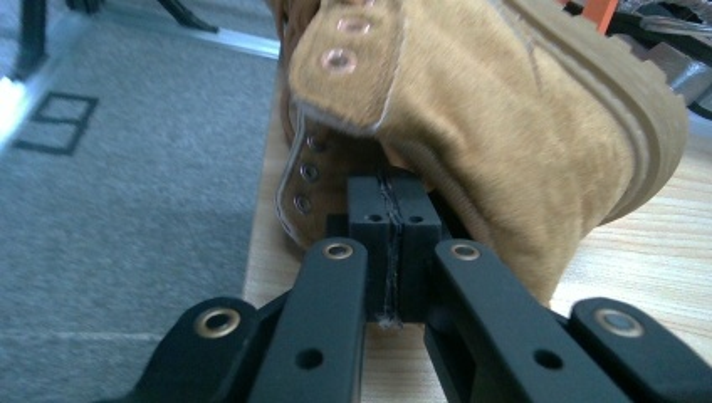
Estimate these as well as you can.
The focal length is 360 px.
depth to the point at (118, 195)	78.5 centimetres
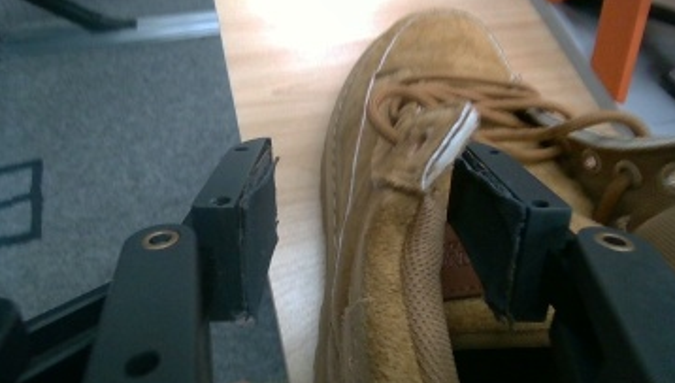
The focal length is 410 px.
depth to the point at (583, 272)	6.6 centimetres
